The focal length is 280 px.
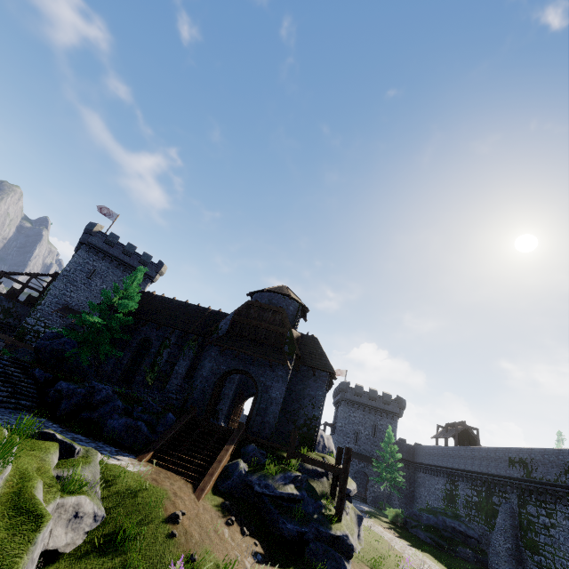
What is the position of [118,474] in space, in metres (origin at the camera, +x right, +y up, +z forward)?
(-5.64, -6.46, 9.68)

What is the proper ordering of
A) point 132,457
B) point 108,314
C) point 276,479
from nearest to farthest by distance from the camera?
point 132,457
point 276,479
point 108,314

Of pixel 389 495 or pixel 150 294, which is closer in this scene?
pixel 150 294

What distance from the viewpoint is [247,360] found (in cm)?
2041

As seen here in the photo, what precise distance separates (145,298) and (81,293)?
54.7ft

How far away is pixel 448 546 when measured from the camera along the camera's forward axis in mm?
27234

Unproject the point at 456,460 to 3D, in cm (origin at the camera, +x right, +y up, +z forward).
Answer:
(2201, -2247, 3641)

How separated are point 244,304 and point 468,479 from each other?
34997mm

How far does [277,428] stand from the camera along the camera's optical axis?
2091cm

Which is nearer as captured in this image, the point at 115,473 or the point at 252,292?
the point at 115,473

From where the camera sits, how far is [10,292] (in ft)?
115

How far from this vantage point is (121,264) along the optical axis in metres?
41.3

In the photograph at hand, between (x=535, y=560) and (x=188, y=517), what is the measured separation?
30957mm

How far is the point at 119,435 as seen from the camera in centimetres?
1369

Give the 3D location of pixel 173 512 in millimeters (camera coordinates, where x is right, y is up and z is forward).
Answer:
(-3571, -7358, 9180)

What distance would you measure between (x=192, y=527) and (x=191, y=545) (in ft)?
2.00

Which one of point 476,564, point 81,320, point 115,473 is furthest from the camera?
point 476,564

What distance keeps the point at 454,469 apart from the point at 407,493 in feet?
51.0

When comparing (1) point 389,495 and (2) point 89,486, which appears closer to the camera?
(2) point 89,486

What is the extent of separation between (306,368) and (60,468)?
1720cm

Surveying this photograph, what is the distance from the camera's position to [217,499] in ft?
37.7

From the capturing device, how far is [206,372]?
65.7ft

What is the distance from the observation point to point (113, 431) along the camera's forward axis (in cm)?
1370
